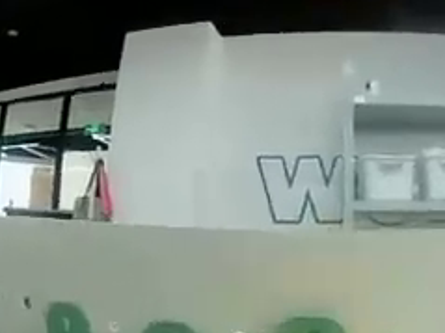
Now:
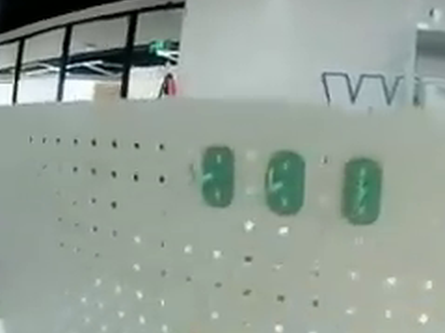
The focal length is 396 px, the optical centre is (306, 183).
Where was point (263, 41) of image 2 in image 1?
[196, 124]
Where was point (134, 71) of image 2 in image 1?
[68, 156]
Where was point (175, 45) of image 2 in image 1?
[108, 129]
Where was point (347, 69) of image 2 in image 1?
[283, 152]
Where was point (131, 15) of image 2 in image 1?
[65, 96]
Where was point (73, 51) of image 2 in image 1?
[9, 131]
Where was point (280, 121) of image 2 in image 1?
[154, 269]
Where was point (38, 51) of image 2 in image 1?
out of view
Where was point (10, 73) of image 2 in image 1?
out of view
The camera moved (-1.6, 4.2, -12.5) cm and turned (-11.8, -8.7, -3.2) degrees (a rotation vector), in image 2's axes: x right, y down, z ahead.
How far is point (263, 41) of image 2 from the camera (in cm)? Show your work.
In image 1: (196, 124)
Lens distortion: too large to triangulate
Estimated depth ≈ 273.7 cm
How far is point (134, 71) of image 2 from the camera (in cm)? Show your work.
In image 1: (68, 156)
Lens distortion: too large to triangulate
Estimated depth ≈ 388.6 cm
